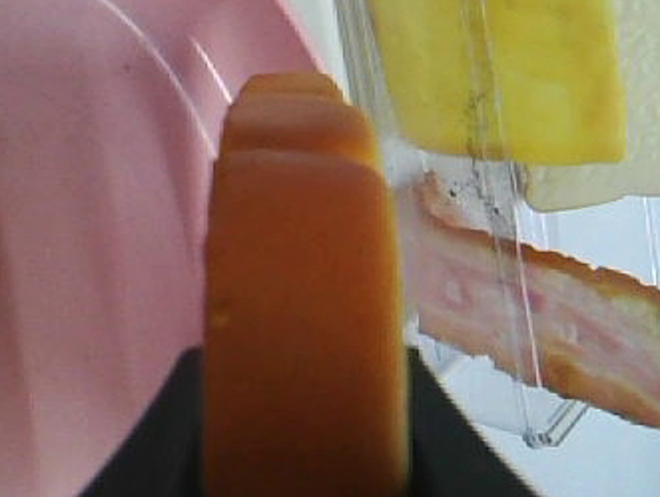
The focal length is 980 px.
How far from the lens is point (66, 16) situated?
8.19 inches

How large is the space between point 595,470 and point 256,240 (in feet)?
1.441

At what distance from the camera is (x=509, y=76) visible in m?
0.275

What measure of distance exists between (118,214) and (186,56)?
0.041m

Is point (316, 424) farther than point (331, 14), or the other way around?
point (331, 14)

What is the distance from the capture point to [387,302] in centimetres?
8.6

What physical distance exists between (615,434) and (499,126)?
0.912 feet

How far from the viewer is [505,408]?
1.040 ft

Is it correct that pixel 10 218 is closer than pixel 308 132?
No

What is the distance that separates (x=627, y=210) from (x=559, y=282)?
0.442ft

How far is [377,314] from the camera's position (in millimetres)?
85

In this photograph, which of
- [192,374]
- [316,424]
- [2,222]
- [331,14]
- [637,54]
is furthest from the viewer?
[637,54]

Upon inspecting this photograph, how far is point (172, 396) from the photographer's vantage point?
0.339 ft

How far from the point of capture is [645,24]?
0.355 m

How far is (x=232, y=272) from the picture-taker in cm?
8.3

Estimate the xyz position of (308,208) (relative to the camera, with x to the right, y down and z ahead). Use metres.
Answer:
(-0.002, -0.003, 0.086)

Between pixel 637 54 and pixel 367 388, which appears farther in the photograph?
pixel 637 54

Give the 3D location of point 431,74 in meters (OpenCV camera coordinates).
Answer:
(0.031, -0.052, 0.293)

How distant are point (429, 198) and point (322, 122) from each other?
211 mm

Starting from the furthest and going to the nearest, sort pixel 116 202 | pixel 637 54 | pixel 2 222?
pixel 637 54
pixel 116 202
pixel 2 222

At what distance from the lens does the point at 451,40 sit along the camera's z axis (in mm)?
282

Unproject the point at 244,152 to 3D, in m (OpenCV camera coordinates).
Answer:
(-0.008, -0.009, 0.093)

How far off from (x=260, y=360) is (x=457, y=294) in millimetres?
237
